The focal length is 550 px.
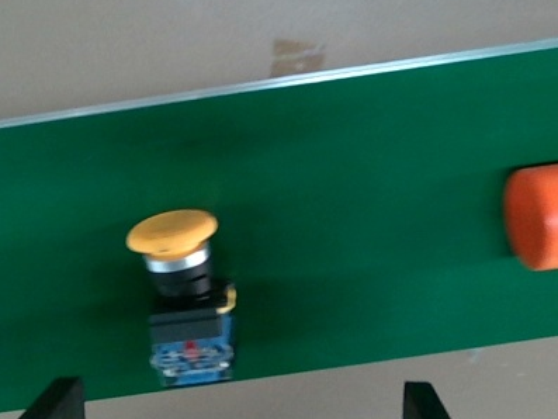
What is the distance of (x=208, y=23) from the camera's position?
292 millimetres

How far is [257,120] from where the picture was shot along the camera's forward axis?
24.0 centimetres

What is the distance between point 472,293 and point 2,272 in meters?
0.229

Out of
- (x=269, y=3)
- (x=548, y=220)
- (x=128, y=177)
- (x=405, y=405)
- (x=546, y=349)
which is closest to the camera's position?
(x=405, y=405)

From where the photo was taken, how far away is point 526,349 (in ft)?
1.207

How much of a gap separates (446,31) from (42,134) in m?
0.214

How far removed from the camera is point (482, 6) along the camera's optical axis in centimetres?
29.1

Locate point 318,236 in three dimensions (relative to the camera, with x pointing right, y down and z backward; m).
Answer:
(0.019, 0.013, -0.259)

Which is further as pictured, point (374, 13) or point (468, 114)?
point (374, 13)

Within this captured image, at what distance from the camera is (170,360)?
223 mm

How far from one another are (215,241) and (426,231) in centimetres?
10.1

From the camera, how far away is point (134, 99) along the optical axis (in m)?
0.305

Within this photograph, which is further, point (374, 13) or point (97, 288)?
point (374, 13)

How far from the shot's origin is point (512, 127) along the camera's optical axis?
24.6 cm

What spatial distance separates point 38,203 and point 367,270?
157 millimetres

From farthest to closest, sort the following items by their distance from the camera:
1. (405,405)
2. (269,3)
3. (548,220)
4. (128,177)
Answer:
(269,3)
(128,177)
(548,220)
(405,405)

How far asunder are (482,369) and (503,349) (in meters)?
0.020

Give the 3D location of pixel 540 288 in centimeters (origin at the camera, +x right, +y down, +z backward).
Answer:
(13.2, 4.0, -27.2)

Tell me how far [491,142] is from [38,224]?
8.36 inches

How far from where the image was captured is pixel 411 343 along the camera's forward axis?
0.279 metres

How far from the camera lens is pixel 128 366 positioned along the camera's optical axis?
0.913ft

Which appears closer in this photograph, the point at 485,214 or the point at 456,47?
the point at 485,214

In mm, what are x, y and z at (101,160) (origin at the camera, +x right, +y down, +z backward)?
(-79, -22, -244)
